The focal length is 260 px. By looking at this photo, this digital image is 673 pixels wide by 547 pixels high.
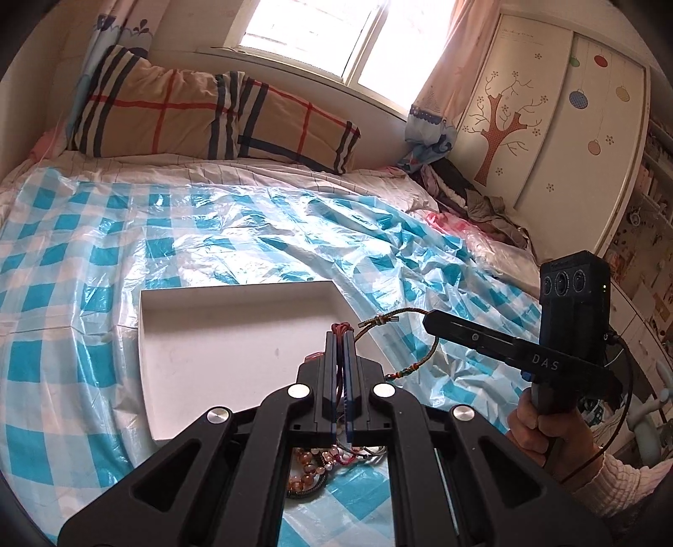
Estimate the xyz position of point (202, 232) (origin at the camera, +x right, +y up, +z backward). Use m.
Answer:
(-0.263, 0.082, -0.465)

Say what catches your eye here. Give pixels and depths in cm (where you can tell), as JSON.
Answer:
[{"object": "crinkled plastic sheet", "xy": [269, 234], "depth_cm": 54.6}, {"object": "window", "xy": [337, 38]}]

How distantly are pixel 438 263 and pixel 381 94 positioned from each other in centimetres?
117.4

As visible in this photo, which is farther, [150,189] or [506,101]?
[506,101]

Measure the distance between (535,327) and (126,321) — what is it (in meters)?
0.91

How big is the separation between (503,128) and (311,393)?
189.3 centimetres

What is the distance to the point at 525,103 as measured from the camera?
1.05m

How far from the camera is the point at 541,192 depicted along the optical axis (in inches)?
44.37

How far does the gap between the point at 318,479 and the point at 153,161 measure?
88.9 centimetres

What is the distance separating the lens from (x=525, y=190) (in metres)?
1.22

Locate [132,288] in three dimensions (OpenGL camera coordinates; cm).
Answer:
(-28.1, -1.9, -28.1)

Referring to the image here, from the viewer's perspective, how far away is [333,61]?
1065 mm

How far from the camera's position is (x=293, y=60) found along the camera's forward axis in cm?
92.8

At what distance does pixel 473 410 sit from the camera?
6.3 cm

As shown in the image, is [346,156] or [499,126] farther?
[499,126]

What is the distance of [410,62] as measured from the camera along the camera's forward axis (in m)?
1.14

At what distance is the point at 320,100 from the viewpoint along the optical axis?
1.00 metres
